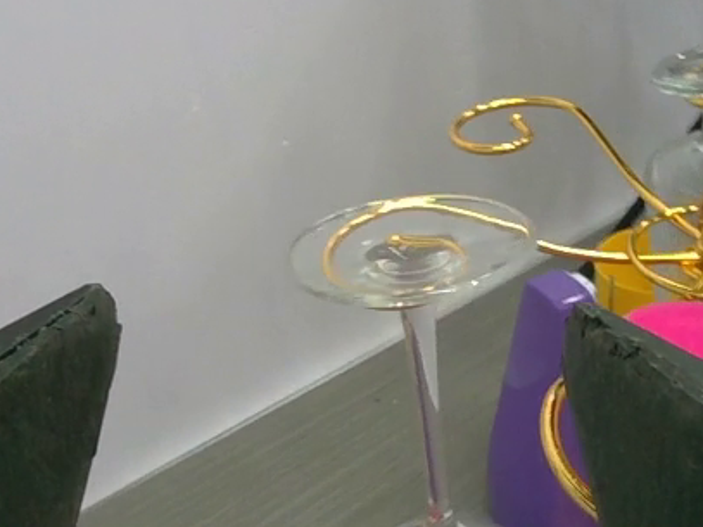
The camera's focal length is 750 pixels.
In this photo, of the point at 273,406 and the point at 54,386, the more distant one is the point at 273,406.
The straight-line distance between the point at 94,54 and the point at 563,6 is 0.483 m.
From the viewpoint of this photo, the point at 329,49 is 0.645 m away.
